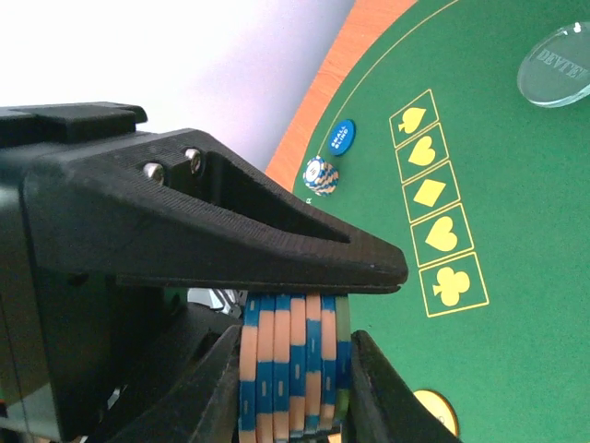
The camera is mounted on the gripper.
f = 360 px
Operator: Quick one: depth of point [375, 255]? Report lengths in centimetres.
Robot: 8.9 centimetres
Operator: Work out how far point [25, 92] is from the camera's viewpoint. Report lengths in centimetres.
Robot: 51.4 centimetres
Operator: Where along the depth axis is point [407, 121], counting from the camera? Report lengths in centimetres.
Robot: 38.7 centimetres
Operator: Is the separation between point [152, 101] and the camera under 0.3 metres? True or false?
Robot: false
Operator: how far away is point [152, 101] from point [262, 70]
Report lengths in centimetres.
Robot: 18.9 centimetres
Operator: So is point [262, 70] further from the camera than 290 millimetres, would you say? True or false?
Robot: true
